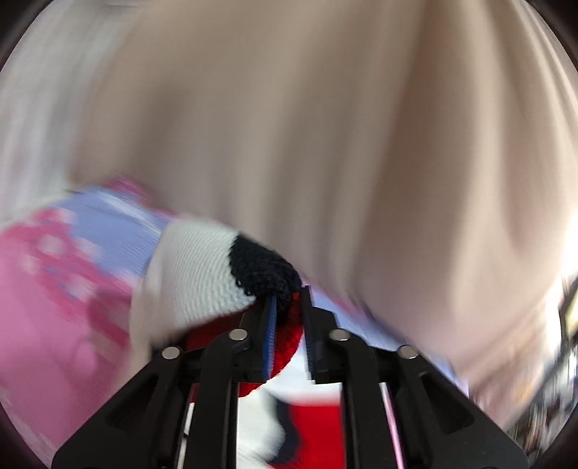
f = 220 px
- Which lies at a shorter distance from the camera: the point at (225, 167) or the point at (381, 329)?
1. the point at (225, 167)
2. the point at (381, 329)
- 1. the point at (225, 167)
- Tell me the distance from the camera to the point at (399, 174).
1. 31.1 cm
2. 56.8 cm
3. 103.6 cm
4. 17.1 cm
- 1. 31.1 cm
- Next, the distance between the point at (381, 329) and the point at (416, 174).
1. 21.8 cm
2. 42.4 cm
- 2. 42.4 cm
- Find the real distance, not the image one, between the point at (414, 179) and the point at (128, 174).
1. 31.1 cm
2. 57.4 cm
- 2. 57.4 cm
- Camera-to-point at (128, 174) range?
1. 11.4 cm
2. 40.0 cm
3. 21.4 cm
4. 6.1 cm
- 2. 40.0 cm
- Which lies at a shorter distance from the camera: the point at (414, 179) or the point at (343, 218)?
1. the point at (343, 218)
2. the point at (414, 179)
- 2. the point at (414, 179)
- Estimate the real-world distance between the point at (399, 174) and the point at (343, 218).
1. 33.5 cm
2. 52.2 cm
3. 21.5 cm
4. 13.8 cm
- 4. 13.8 cm
